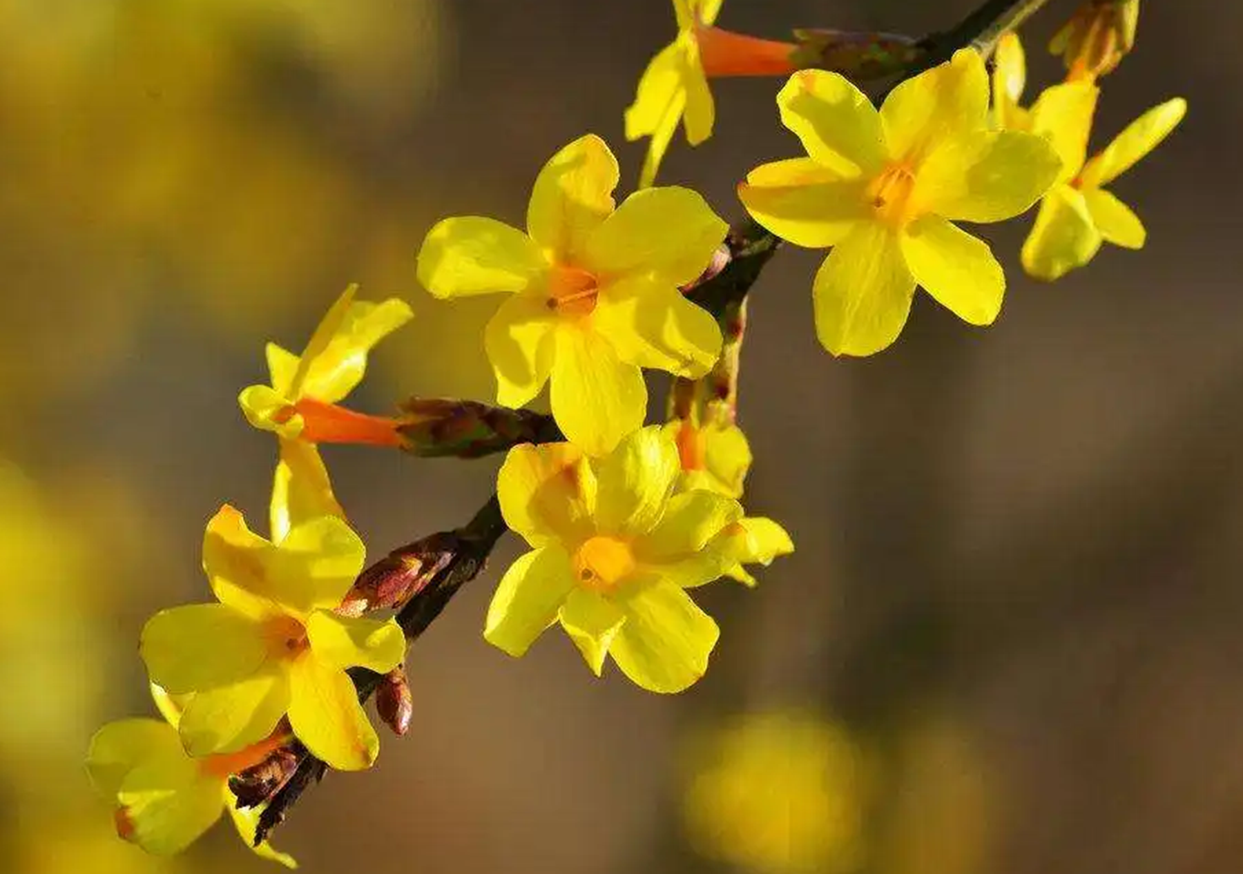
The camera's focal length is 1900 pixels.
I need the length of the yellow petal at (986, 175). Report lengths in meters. The true length of the yellow petal at (986, 175), not its pixel size, is 0.012 m.
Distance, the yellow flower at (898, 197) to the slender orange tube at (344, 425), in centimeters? Between the yellow flower at (898, 197) and the slender orange tube at (344, 425), the distance is 5.4 cm.
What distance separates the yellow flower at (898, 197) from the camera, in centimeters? The yellow flower at (898, 197) appears at a camera distance of 14.9 cm.
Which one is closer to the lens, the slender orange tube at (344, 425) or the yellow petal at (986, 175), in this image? Weighing the slender orange tube at (344, 425) against the yellow petal at (986, 175) for camera distance, the nearer is the yellow petal.
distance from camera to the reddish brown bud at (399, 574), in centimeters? The camera is separated from the reddish brown bud at (399, 574) by 15.4 cm.
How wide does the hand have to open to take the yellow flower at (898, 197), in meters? The width across the yellow flower at (898, 197) works out to 0.023 m.
